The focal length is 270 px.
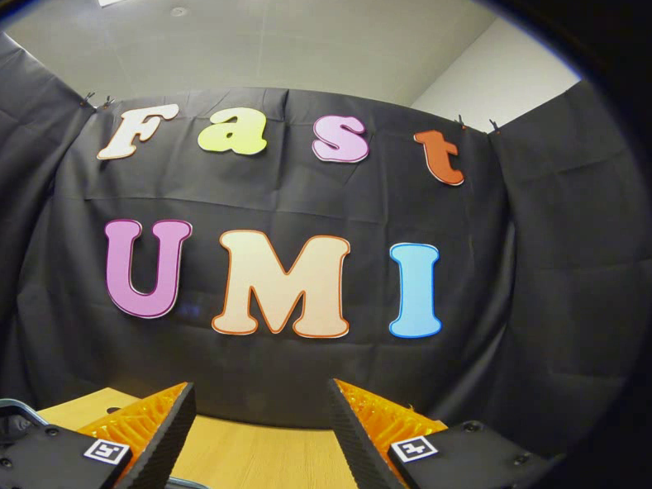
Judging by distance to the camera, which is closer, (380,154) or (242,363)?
(242,363)

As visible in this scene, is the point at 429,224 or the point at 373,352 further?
the point at 429,224

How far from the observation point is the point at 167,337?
59.0cm

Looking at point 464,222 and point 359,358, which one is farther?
point 464,222

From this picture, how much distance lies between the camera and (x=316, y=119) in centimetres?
91.5

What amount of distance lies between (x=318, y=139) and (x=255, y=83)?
5.932 feet

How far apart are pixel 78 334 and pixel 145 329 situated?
11.07 inches

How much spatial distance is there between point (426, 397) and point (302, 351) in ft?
1.589

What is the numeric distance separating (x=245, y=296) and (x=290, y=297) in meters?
0.124

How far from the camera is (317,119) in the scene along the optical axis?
0.915 metres

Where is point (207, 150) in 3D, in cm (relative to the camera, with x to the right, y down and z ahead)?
(-38.1, -37.4, 78.5)

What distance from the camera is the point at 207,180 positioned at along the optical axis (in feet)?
2.450

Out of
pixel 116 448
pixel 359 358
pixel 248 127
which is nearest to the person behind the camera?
pixel 116 448

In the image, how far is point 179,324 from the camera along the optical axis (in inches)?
23.96

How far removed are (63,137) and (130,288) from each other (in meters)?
0.858

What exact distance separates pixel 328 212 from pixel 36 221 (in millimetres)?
1063

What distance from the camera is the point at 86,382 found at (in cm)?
47.7

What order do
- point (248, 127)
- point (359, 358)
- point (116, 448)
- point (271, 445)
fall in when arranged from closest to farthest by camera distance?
point (116, 448) < point (271, 445) < point (359, 358) < point (248, 127)

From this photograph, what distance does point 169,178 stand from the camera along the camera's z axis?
72.2cm

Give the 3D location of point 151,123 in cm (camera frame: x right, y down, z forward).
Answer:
(-63.8, -57.3, 77.7)

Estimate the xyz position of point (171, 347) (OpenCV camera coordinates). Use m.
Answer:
(-0.414, 0.322, 0.586)

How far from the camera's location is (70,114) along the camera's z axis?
2.007 feet

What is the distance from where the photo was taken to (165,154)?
747 mm
